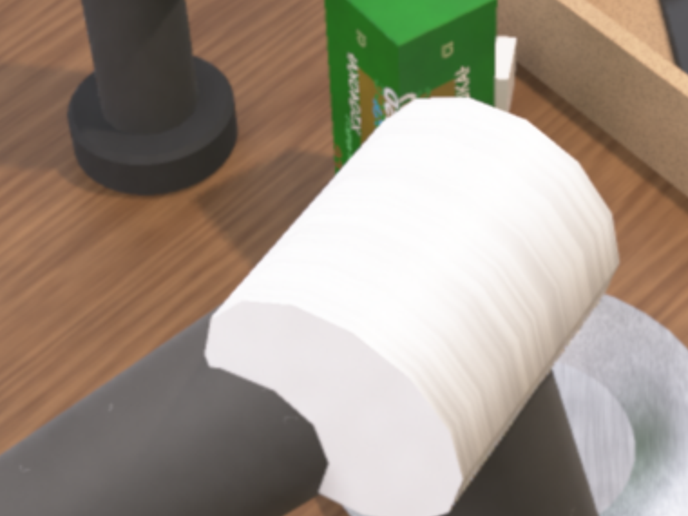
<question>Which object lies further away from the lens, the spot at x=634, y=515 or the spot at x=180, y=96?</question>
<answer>the spot at x=180, y=96</answer>
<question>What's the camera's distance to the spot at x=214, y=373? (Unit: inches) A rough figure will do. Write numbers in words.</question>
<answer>nineteen inches</answer>
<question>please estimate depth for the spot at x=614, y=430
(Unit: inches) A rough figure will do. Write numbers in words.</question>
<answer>forty inches</answer>
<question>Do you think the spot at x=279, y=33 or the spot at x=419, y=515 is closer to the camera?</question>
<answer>the spot at x=419, y=515</answer>
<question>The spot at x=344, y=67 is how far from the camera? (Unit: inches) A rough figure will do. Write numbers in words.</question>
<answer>forty-one inches</answer>
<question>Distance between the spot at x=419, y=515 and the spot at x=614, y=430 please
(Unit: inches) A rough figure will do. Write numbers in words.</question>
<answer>twenty-two inches</answer>
